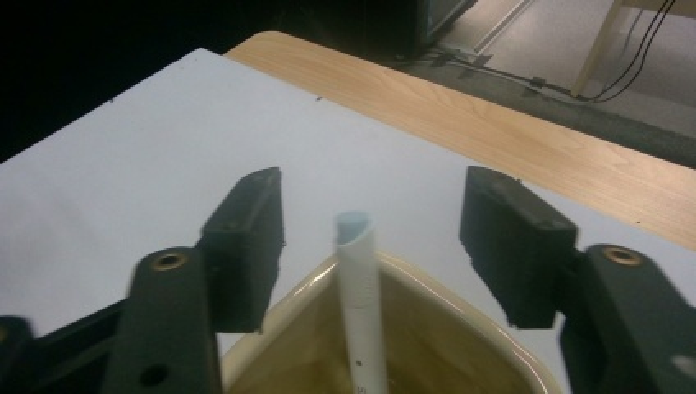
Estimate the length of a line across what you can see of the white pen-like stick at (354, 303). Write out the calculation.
True span ~ 1.2 cm
Edges: (341, 305), (379, 301)
Apparent span = sqrt((379 - 341)**2 + (305 - 301)**2) = 38 px
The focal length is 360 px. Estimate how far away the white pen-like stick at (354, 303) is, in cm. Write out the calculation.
Distance from the camera = focal length * true span / apparent span = 360 * 1.2 / 38 = 11.4 cm
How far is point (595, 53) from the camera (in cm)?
125.2
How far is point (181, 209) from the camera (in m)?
0.280
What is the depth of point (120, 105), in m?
0.378
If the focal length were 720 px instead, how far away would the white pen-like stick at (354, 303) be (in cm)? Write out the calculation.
Distance from the camera = focal length * true span / apparent span = 720 * 1.2 / 38 = 22.7 cm
